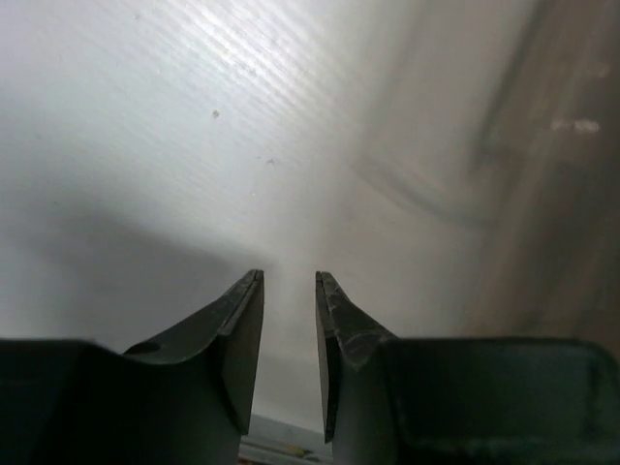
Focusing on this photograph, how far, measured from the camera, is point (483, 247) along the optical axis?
0.257 metres

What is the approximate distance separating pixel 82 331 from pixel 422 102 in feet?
0.697

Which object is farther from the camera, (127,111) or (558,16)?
(558,16)

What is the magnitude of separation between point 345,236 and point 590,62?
0.198 meters

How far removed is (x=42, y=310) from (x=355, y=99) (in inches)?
7.17

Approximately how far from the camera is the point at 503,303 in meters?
0.281

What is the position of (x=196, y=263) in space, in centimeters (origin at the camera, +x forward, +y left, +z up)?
(19.2, 5.4, -1.4)

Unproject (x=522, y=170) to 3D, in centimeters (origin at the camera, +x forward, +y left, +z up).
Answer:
(24.9, -14.5, 4.4)

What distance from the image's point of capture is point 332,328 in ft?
0.290

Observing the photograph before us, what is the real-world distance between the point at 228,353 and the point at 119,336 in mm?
131

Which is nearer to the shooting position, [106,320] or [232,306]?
[232,306]

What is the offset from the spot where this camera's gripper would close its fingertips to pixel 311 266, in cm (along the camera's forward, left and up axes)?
(6.6, -1.0, -0.1)

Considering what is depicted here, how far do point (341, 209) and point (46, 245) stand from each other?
14.3cm

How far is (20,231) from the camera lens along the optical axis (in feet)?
0.531

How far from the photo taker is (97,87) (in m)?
0.156

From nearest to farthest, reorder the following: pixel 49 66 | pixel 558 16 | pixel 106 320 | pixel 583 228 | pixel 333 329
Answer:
1. pixel 333 329
2. pixel 49 66
3. pixel 106 320
4. pixel 558 16
5. pixel 583 228

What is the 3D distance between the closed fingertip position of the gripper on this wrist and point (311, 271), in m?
0.068

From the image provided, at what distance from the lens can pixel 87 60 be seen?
152 mm

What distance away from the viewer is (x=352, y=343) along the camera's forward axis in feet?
0.254

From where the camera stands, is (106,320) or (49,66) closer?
(49,66)

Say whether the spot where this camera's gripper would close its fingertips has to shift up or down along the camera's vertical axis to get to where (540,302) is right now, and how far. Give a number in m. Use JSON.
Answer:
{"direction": "down", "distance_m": 0.035}

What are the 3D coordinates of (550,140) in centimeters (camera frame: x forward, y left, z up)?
(25.0, -16.5, 6.3)

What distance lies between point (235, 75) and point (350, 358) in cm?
14.8

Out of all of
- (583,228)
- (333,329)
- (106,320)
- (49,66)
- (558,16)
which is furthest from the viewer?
(583,228)

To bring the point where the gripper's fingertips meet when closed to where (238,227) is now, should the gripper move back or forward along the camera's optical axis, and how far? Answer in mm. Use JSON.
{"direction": "forward", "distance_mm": 45}

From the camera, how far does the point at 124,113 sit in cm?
16.2

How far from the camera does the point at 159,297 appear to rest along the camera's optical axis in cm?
19.1
